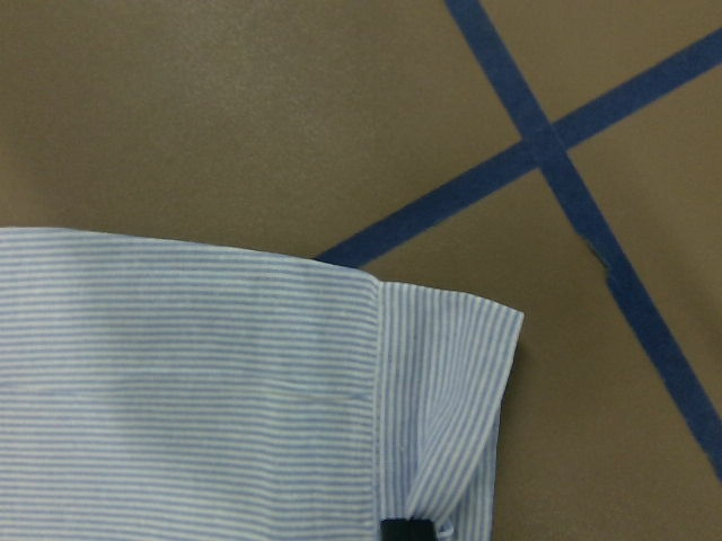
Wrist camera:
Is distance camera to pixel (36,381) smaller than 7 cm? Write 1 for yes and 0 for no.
0
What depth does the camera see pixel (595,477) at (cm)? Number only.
16.1
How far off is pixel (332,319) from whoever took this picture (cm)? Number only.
16.3
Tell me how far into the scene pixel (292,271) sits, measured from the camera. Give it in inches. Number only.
6.4
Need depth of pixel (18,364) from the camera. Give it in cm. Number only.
16.7
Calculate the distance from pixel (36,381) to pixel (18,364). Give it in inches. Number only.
0.3
